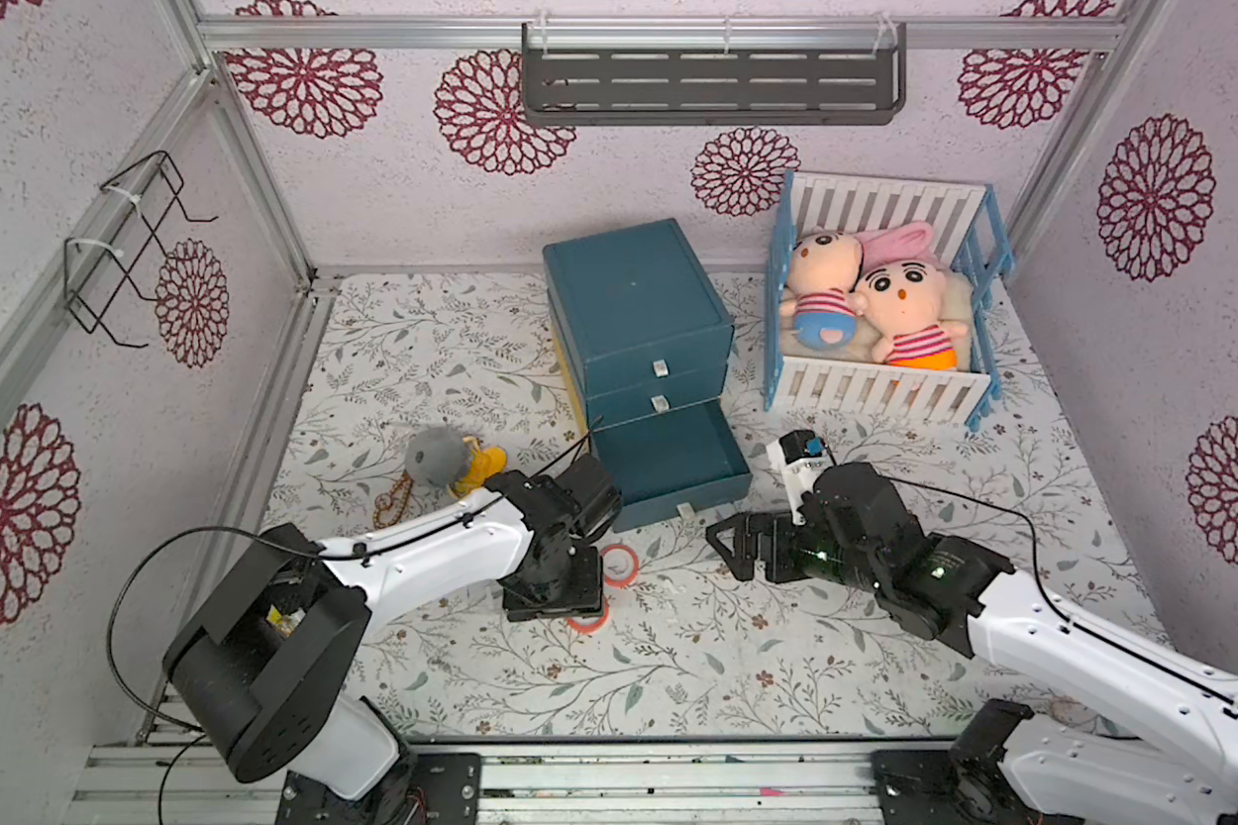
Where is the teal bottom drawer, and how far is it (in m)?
(689, 444), 1.022 m
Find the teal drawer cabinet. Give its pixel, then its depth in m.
(646, 330), 0.869 m
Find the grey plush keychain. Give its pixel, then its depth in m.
(436, 458), 0.929 m
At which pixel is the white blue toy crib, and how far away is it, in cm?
(968, 227), 110.3 cm
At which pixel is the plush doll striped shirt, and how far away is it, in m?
(901, 300), 1.007 m
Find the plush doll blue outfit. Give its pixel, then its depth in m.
(825, 268), 1.047 m
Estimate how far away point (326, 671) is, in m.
0.450
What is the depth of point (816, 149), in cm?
112.3
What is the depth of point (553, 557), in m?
0.646
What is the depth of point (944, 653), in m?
0.851
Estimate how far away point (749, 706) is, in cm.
81.3
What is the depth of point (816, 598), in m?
0.893
